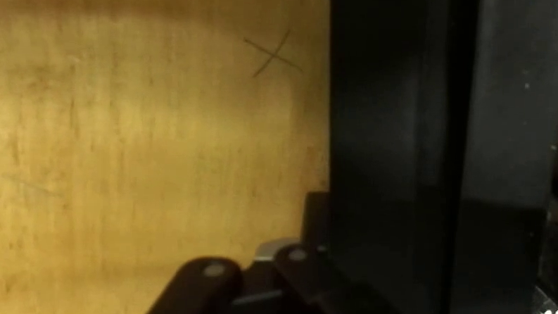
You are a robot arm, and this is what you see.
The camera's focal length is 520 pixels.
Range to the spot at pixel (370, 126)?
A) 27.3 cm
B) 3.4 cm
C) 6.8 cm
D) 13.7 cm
D)
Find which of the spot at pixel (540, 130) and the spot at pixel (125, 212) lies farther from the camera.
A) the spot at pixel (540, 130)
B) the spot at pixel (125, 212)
B)
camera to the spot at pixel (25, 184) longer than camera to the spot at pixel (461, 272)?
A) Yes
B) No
A)
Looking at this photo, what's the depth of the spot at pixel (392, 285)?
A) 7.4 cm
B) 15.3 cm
B)
